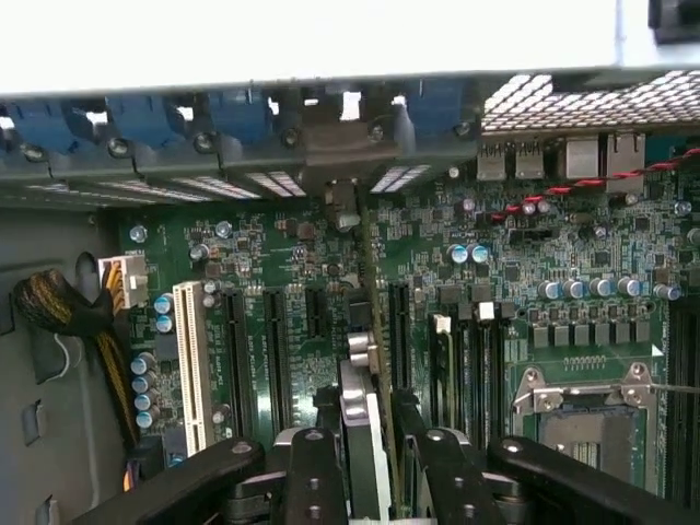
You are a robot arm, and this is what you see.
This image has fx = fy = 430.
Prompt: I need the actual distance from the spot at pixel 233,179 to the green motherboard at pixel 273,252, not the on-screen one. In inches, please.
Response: 3.5

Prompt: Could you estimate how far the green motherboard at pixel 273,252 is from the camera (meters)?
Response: 0.213

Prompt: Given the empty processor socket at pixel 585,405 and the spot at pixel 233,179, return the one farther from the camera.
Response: empty processor socket at pixel 585,405

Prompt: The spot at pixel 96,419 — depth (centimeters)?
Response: 19.5

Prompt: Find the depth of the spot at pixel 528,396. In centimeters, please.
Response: 22.0

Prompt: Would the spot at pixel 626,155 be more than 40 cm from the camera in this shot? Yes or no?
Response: no

